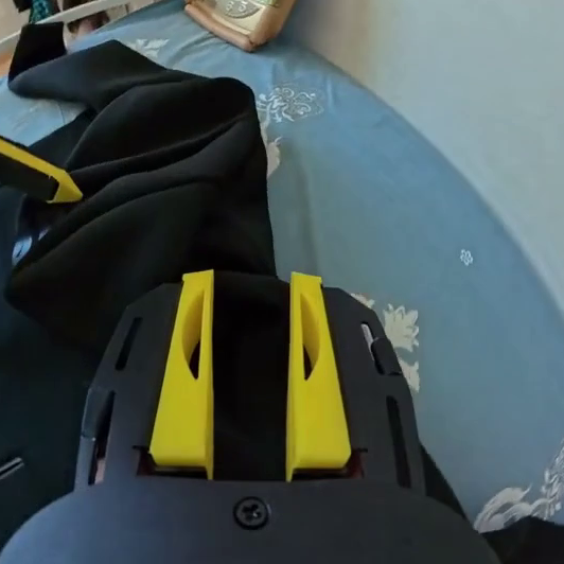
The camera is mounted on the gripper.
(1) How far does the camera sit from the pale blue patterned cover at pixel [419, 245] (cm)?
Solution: 32.4 cm.
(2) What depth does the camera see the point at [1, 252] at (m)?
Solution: 0.231 m.
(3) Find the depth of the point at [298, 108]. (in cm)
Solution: 38.7 cm.
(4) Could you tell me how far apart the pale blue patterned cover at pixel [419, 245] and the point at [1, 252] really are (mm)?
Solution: 468 mm.
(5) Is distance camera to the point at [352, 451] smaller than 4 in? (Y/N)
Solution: Y.
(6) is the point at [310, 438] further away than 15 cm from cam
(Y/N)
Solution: N.
